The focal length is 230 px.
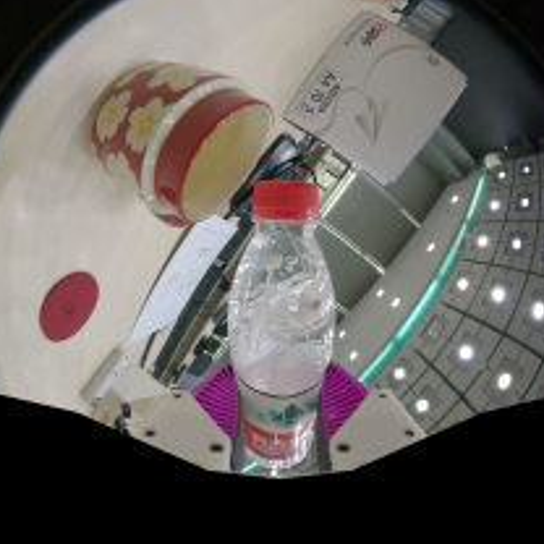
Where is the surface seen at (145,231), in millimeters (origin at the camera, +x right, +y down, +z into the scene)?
(-147, -46, 232)

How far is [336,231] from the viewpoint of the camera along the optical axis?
476.5 centimetres

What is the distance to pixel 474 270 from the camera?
2.056m

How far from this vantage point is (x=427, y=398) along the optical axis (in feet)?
5.484

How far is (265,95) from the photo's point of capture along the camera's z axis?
0.238 meters

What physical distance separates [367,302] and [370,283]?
0.556 meters

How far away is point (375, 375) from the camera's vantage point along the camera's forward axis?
296.4 centimetres

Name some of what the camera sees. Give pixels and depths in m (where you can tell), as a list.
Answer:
- clear plastic water bottle (283, 320)
- red-and-cream cup (179, 132): 0.074 m
- white appliance (375, 98): 0.249 m

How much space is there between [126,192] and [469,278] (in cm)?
331.3

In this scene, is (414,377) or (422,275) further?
(422,275)

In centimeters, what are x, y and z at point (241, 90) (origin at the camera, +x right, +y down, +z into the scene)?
(-1.7, -9.4, 8.9)

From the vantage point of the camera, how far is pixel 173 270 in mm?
372

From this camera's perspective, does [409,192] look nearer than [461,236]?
No

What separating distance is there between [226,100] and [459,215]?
4.439m

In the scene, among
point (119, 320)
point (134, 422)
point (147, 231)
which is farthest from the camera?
point (134, 422)

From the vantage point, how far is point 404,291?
11.567 ft

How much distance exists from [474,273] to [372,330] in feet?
6.970

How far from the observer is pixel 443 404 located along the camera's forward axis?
1416mm
